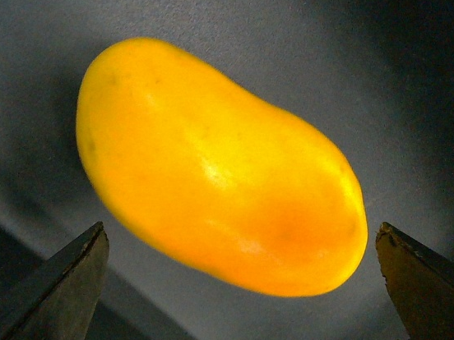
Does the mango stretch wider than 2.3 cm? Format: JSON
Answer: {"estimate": true}
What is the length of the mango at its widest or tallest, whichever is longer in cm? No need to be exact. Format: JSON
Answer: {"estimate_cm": 10}
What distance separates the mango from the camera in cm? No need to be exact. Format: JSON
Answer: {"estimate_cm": 8}
